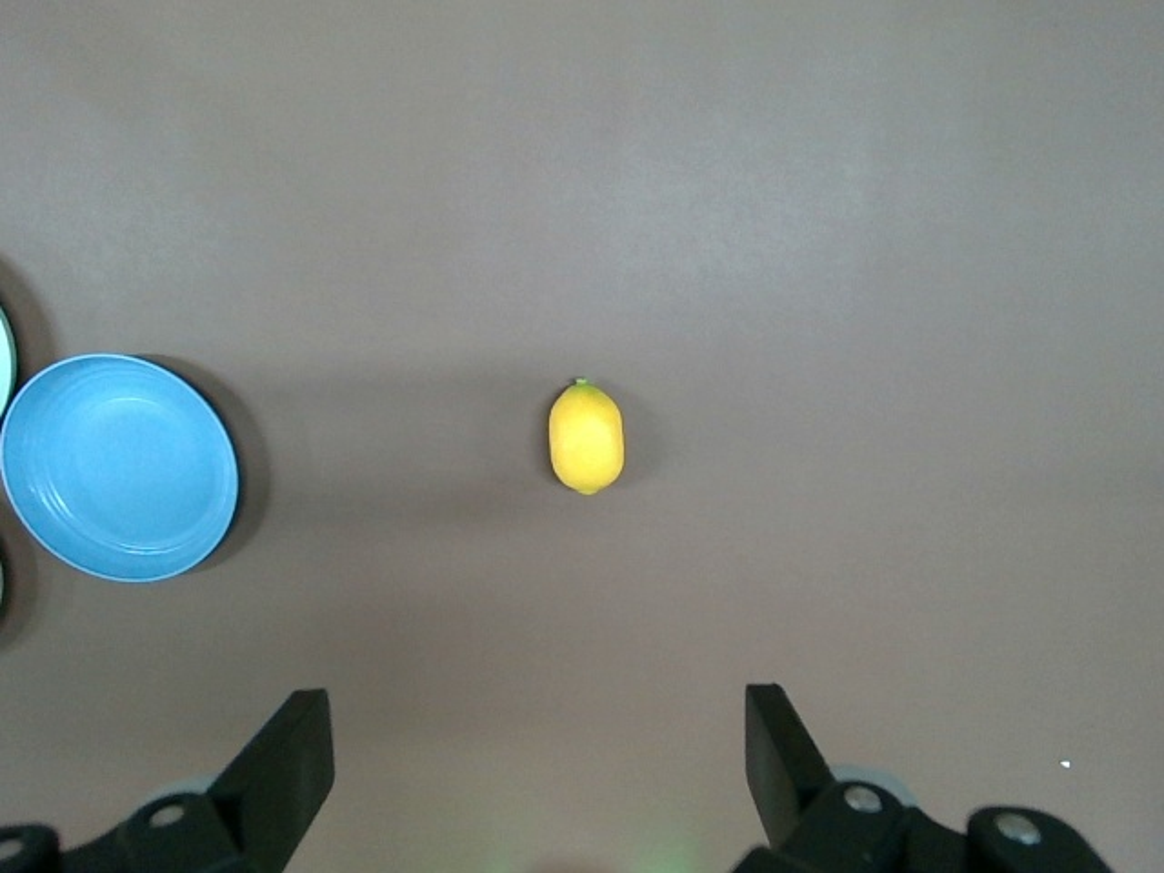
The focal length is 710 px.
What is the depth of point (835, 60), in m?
0.54
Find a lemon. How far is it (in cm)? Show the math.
Pixel: (586, 439)
Edge pixels: (586, 379), (586, 493)
Size in the image = 493 − 379 = 114 px
Real size ≈ 9.2 cm
Distance = focal length × real size / size in the image = 710 × 9.2 / 114 = 57.3 cm
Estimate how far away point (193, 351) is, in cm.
58.9
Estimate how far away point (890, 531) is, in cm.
61.8
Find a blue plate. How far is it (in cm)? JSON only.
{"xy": [120, 466], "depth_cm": 60.0}
